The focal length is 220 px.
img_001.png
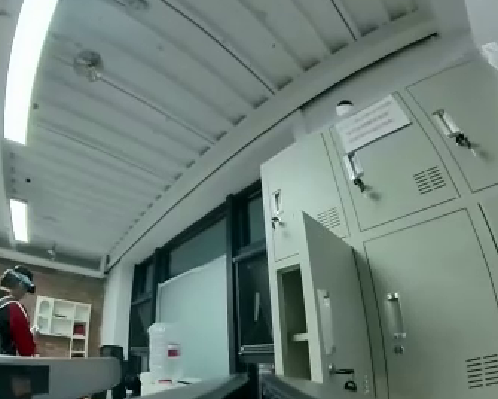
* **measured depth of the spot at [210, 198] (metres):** 2.44
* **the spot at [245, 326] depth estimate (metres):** 1.62
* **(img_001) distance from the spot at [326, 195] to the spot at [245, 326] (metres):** 1.42
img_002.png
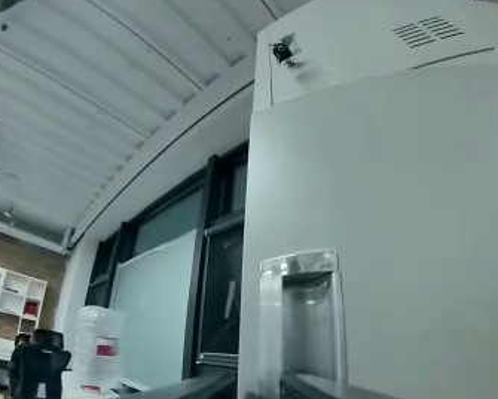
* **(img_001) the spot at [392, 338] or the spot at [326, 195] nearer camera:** spot at [392, 338]
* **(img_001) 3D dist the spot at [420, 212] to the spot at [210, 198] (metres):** 2.14
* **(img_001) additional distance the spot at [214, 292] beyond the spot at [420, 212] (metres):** 1.61
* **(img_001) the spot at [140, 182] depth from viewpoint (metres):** 2.58
